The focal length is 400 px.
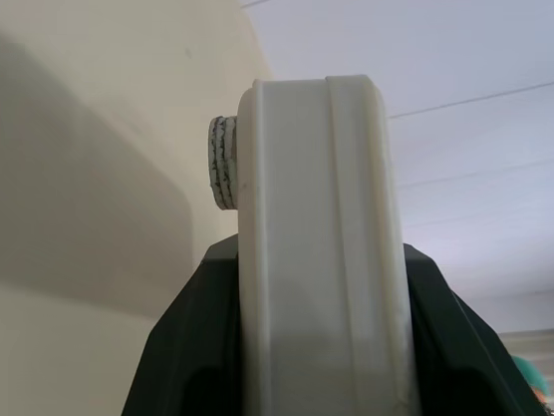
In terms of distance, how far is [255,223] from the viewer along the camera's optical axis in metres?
0.067

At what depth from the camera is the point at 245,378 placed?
0.060m

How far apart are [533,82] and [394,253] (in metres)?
0.584

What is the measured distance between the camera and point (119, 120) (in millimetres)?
159

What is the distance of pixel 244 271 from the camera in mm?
65

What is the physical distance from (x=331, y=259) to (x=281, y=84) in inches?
1.40

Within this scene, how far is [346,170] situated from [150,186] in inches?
4.95

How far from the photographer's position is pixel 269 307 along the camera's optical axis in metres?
0.062

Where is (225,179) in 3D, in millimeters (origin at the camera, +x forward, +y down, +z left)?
(83, -6, 11)

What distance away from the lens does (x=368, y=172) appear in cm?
6.9

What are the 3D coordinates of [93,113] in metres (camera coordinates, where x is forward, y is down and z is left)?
(0.145, -0.035, 0.068)

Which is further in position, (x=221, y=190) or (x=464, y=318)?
(x=221, y=190)

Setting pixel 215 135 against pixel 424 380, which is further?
pixel 215 135

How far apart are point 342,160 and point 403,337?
3.1 cm

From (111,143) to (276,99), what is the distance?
101 mm

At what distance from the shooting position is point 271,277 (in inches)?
2.51

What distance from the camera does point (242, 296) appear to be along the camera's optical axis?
0.211 ft

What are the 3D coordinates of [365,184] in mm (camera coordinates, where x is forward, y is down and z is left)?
(68, -4, -15)

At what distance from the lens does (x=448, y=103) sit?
0.550 meters
